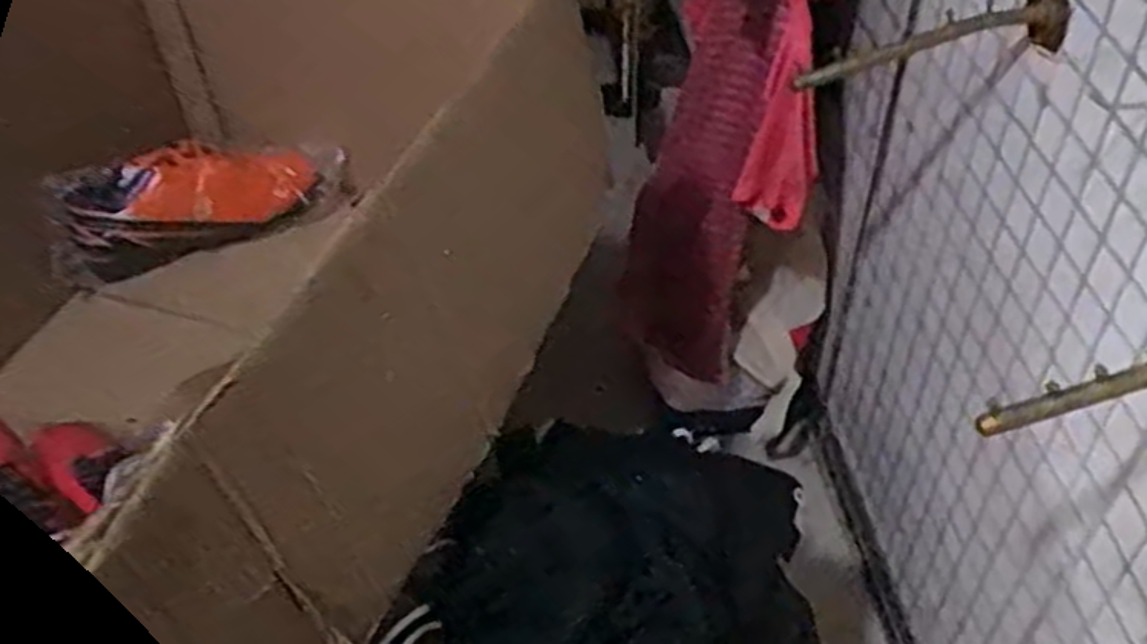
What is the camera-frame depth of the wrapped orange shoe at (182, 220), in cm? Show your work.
Edges: (55, 239), (349, 160)
Real span parallel to the image plane ≈ 32.5 cm
Span in pixels = √((349 - 55)² + (239 - 160)²) = 304 px
Focal length ≈ 1060 px
Distance from the camera = focal length × real span / span in pixels = 1060 × 32.5 / 304 = 113.3 cm
